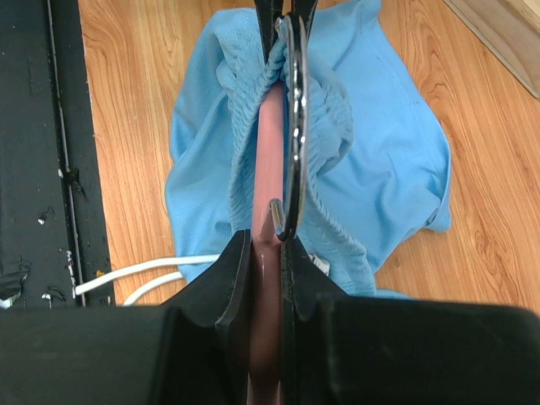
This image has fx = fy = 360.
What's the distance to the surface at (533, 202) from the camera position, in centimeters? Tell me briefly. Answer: The depth of the surface at (533, 202) is 40.0 cm.
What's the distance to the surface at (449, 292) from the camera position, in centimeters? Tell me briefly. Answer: The depth of the surface at (449, 292) is 35.9 cm.
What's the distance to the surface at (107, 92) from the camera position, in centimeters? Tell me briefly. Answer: The depth of the surface at (107, 92) is 34.1 cm.
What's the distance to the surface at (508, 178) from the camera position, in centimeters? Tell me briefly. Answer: The depth of the surface at (508, 178) is 40.1 cm.
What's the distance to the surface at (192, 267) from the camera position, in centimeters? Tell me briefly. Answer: The depth of the surface at (192, 267) is 31.0 cm.
